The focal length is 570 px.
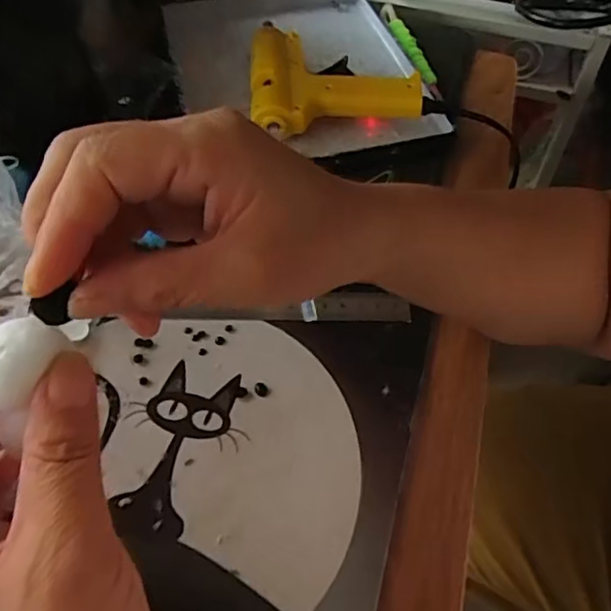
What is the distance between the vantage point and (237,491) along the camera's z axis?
275mm

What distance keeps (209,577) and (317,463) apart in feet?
0.213

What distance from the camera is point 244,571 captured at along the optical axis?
257 mm

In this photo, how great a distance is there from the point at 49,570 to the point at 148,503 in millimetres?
110

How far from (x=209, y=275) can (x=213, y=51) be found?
14.21 inches

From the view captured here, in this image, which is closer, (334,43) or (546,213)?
(546,213)

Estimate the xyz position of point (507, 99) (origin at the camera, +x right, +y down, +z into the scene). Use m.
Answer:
(0.169, -0.172, 0.452)

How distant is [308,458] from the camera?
0.927 feet

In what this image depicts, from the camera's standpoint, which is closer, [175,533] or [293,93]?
[175,533]

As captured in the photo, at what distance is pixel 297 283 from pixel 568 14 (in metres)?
0.483

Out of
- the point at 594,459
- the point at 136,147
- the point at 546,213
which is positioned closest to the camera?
the point at 136,147

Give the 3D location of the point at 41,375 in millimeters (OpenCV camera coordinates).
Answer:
(-79, 20, 181)

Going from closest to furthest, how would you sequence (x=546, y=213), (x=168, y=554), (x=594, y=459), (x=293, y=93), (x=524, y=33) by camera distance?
(x=168, y=554), (x=546, y=213), (x=293, y=93), (x=594, y=459), (x=524, y=33)

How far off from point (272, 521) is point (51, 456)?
122 millimetres

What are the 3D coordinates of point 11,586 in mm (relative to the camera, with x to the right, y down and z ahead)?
(-76, 72, 162)

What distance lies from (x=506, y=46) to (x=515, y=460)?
1.315 ft

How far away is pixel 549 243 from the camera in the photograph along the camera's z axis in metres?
0.280

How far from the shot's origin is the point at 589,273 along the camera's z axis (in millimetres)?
292

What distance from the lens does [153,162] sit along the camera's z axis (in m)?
0.169

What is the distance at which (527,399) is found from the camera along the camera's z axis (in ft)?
1.536

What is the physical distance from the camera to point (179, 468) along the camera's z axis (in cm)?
28.1

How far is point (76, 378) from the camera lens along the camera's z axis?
7.32 inches
